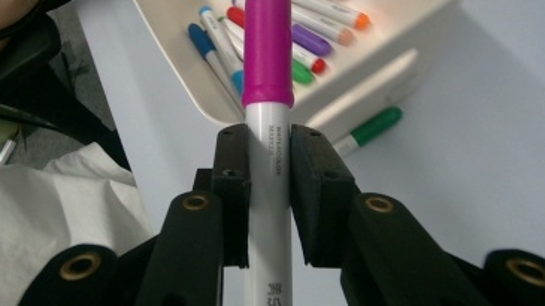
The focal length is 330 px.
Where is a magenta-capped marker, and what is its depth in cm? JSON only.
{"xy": [268, 87], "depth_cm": 10.8}
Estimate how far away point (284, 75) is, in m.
0.112
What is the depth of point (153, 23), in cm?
23.6
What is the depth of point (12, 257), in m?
0.365
